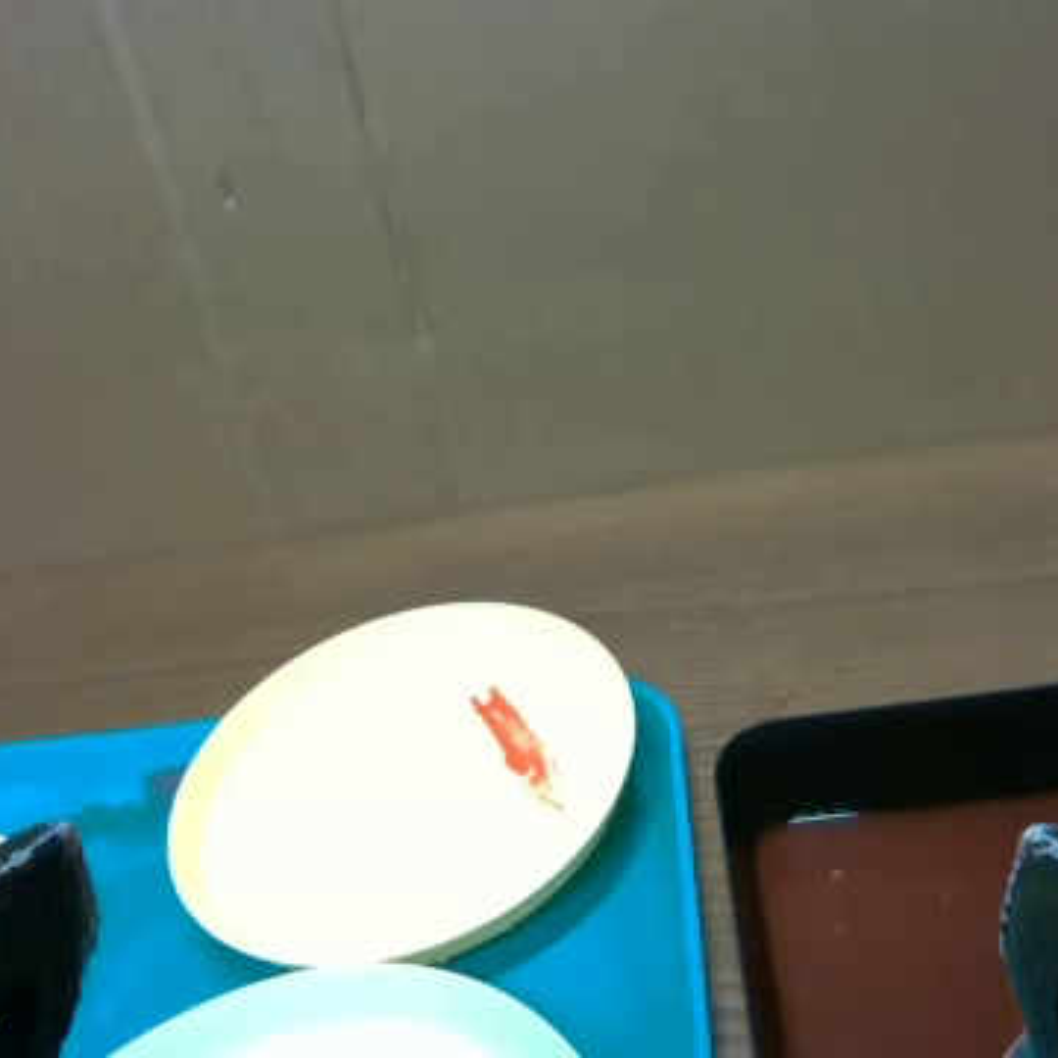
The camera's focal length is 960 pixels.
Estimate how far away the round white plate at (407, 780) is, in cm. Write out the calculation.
True size ≈ 18.6 cm
Edge pixels: (182, 901), (624, 680)
Apparent size = √((624 − 182)² + (901 − 680)²) = 494 px
Depth = focal length × true size ÷ apparent size = 960 × 18.6 ÷ 494 = 36.1 cm
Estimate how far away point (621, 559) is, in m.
0.554
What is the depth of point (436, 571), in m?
0.592
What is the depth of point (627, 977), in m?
0.296
